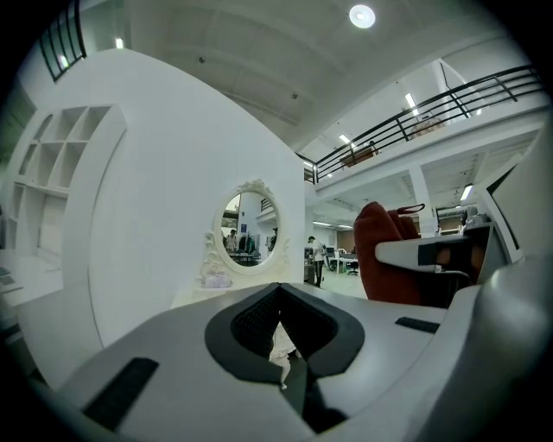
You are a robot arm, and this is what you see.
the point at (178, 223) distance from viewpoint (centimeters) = 68.5
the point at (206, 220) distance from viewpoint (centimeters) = 77.5
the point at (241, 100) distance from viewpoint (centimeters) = 324.6
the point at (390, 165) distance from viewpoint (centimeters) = 196.2
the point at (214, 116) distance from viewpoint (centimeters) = 88.8
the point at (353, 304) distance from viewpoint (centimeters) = 6.6
